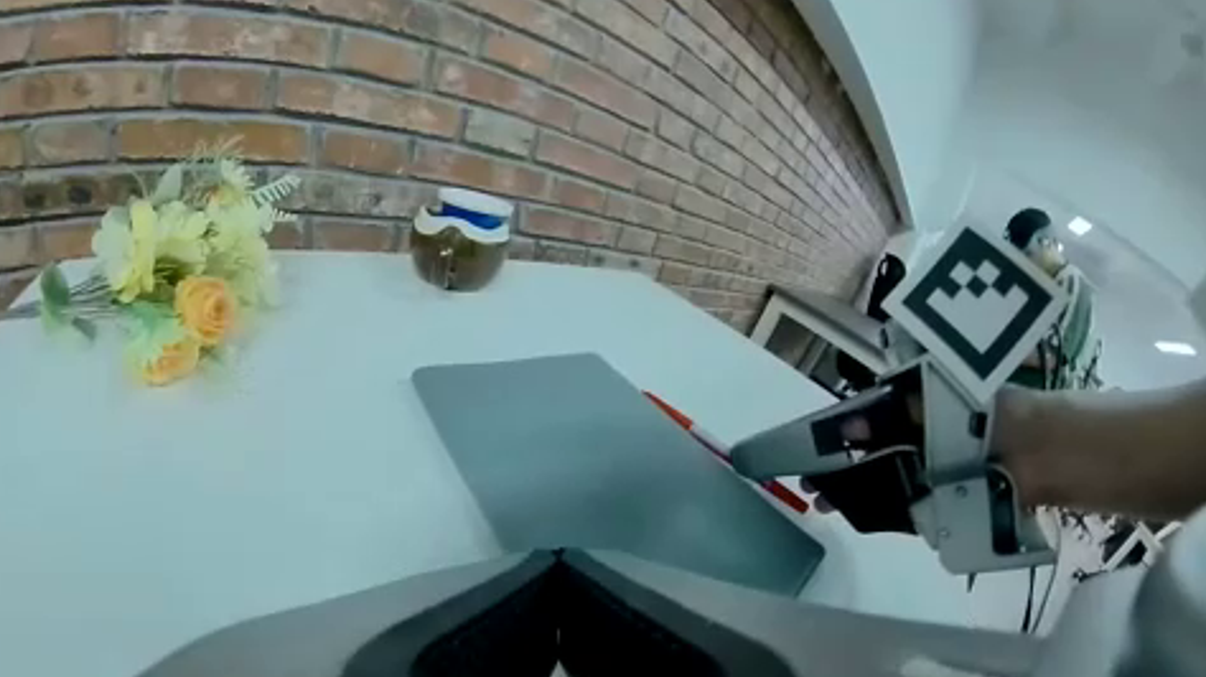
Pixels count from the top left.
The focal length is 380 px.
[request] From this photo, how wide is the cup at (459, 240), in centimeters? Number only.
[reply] 8.9
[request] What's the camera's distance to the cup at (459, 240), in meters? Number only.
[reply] 0.333
